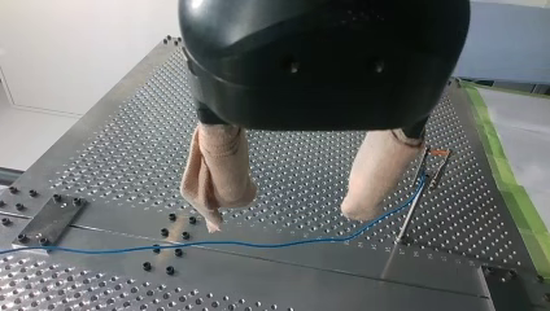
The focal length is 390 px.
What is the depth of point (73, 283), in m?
0.48
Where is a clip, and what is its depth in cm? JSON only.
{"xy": [442, 163], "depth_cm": 49.9}
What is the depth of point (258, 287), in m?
0.50
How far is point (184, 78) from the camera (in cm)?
92.4
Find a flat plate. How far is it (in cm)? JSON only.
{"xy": [48, 219], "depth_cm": 54.7}
